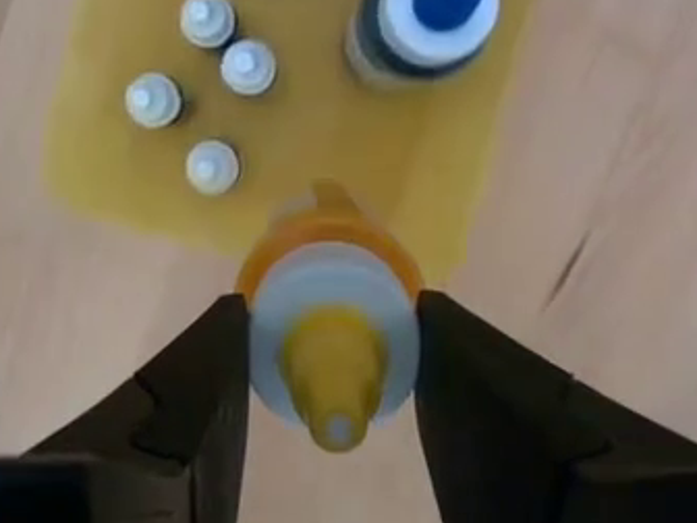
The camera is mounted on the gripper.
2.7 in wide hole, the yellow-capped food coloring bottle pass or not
yes
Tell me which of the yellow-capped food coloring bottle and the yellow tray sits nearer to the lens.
the yellow-capped food coloring bottle
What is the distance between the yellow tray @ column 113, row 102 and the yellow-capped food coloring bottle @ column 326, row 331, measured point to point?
7.5 in
